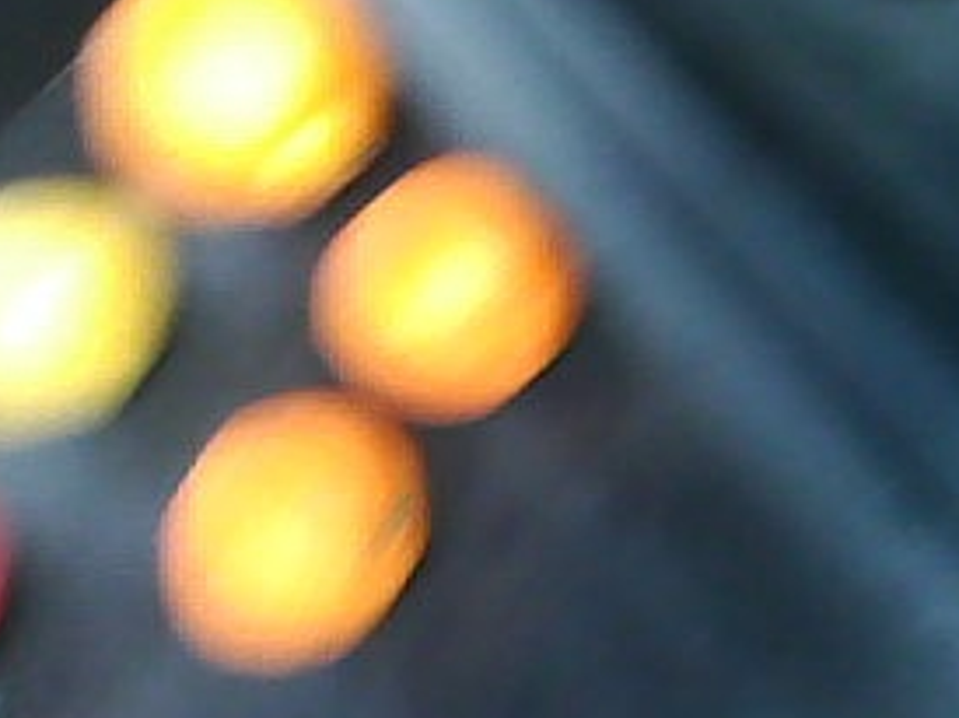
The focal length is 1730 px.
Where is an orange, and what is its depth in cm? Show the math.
Position in the image: (449, 288)
Edge pixels: (367, 205), (527, 382)
Size in the image = √((527 - 367)² + (382 - 205)²) = 239 px
Actual size ≈ 7.5 cm
Depth = focal length · actual size / size in the image = 1730 · 7.5 / 239 = 54.3 cm
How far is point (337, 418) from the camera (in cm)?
54.2
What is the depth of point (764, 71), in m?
0.589
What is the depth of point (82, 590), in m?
0.622
